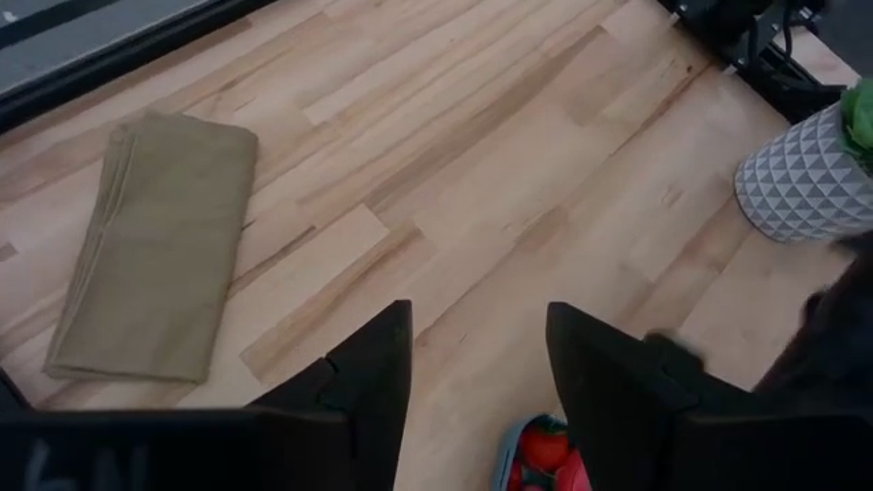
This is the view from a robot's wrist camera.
Does the width of the folded tan cloth exceed 8.6 centimeters?
[a] Yes
[b] No
Answer: a
Work out whether the folded tan cloth or the faceted white pot is the more distant one.
[a] the faceted white pot
[b] the folded tan cloth
Answer: a
Measure the folded tan cloth for me, longest side.
[a] 23.8 centimeters
[b] 45.1 centimeters
Answer: a
